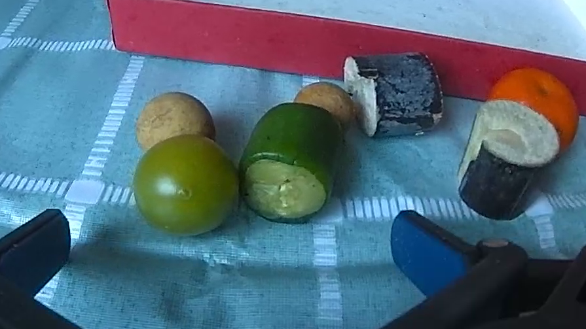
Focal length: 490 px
Can you tell me if the round green fruit at (185, 181) is narrow enough for a gripper that opens to 0.019 m?
Nope
Which way sideways should the round green fruit at (185, 181) move so that it sits halfway across the photo horizontally?
Right
